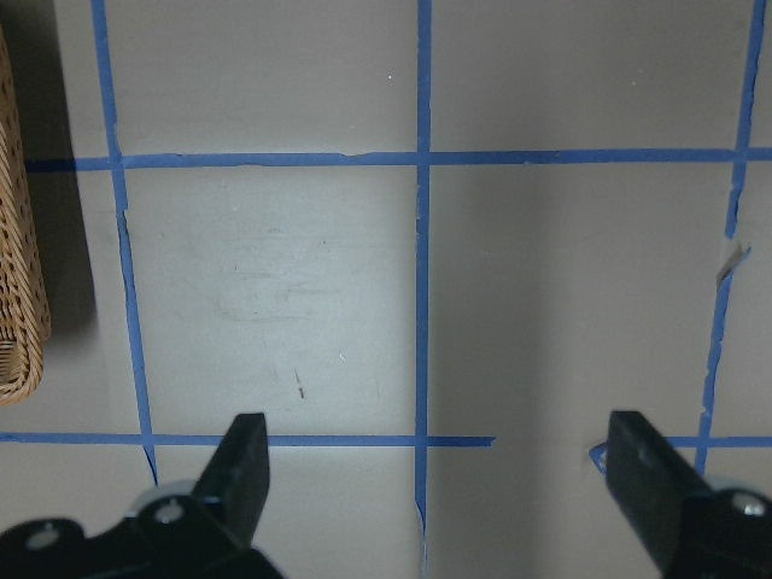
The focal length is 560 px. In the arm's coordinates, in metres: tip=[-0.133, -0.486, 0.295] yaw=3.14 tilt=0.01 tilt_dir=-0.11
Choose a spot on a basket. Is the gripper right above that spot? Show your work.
Basket: at (25, 319)
Going straight down, the gripper lands at: (422, 260)
Offset right in the picture ≈ -0.285 m
Offset up in the picture ≈ -0.027 m
Picture right, in the arm's axes = (cos(yaw), sin(yaw)) = (cos(3.14), sin(3.14)) = (-1.000, 0.002)
Picture up, in the arm's axes = (-sin(yaw), cos(yaw)) = (-0.002, -1.000)
Move = offset right * picture right + offset up * picture up = -0.285 * (-1.000, 0.002) + (-0.027) * (-0.002, -1.000) = (0.285, 0.026) m
Target = tip + move = (-0.133, -0.486) + (0.285, 0.026) = (0.152, -0.460) m
Distance to move = sqrt(0.285^2 + 0.026^2) = 0.286 m
Lined up (within 0.02 m)? 0.286 >= 0.02, so no
